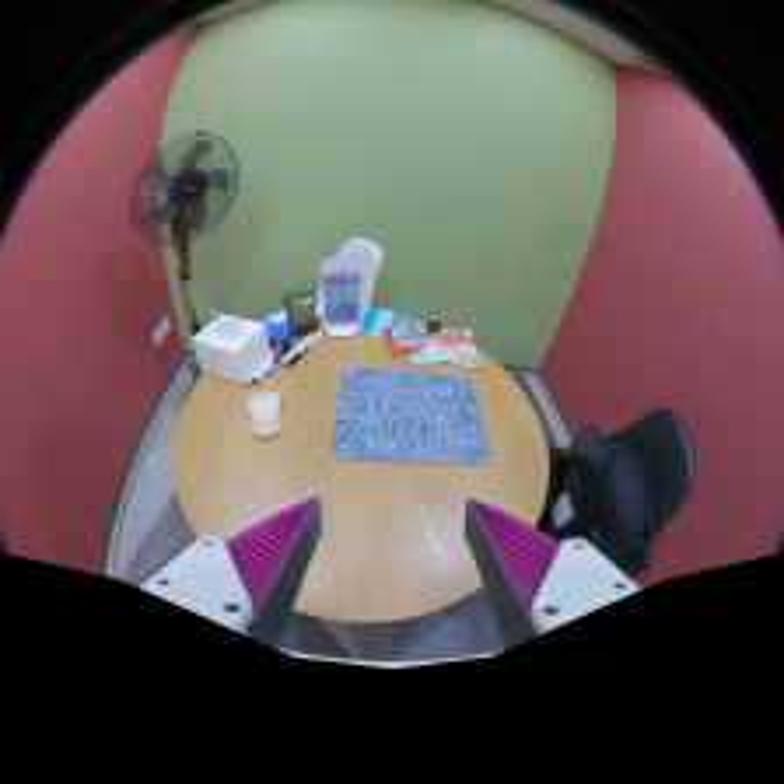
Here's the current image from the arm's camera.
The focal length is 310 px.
**Question:** Poking the white box at (232, 344) so it moves toward the image's vertical centre line: right or left side?
**Answer:** Left

**Question:** Should a planner that only sees the right half of the picture be able to grasp the pedestal fan?
**Answer:** No

**Question:** Would the pedestal fan be cut away before the middle if you cropped the photo bit by bit from its left side?
**Answer:** Yes

